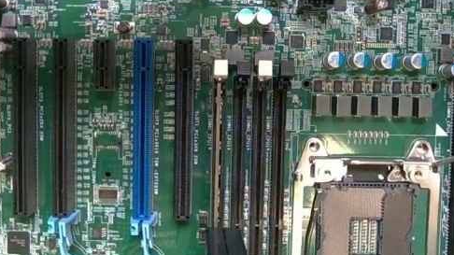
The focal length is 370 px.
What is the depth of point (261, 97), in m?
0.19
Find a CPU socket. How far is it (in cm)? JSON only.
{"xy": [366, 222], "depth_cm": 19.2}
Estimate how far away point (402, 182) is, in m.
0.19
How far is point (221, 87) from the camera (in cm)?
18.4
